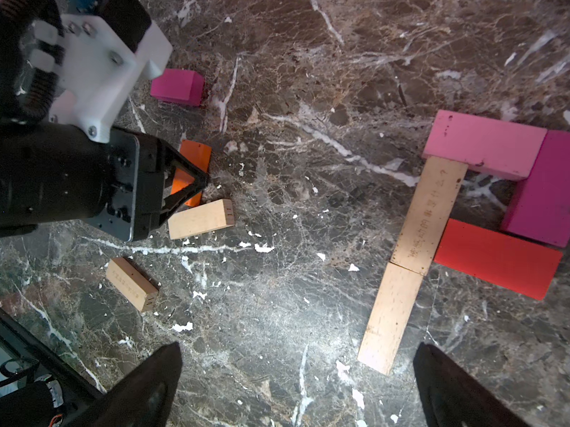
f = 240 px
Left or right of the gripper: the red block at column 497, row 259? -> I'm going with right.
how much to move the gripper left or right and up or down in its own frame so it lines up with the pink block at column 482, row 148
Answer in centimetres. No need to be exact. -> The sideways and vertical offset from the gripper's axis to the pink block at column 482, row 148 is 12 cm to the right and 6 cm up.
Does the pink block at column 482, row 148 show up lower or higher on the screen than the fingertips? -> The pink block at column 482, row 148 is higher in the image.
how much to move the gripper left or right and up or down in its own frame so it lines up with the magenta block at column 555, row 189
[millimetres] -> In the gripper's own frame, pointing the fingers straight at the magenta block at column 555, row 189 calls for a shift of 152 mm to the right and 40 mm up.
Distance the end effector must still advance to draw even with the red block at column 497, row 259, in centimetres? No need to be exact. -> Around 6 cm forward.
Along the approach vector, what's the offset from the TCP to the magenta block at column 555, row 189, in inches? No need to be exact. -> It's 3 in.
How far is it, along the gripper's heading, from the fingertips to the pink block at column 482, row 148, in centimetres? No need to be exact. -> About 9 cm, forward only.
